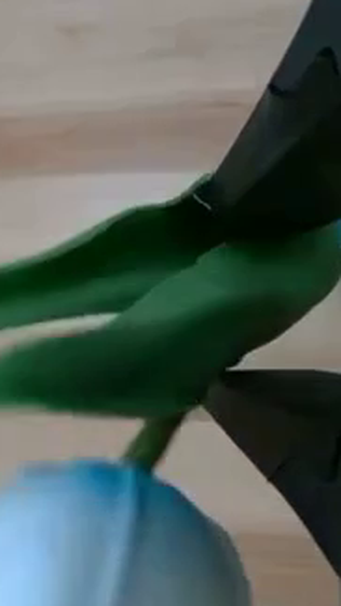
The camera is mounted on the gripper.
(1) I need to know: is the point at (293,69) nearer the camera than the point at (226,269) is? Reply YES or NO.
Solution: YES.
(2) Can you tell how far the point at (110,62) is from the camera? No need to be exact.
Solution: Around 35 cm.
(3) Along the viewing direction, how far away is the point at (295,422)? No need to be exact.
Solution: Around 7 cm.
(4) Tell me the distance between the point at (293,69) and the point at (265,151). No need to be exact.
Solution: Around 1 cm.
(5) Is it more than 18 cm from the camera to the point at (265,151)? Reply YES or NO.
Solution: NO.
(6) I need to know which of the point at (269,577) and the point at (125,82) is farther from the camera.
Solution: The point at (125,82).
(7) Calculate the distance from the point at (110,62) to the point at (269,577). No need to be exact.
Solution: Around 29 cm.
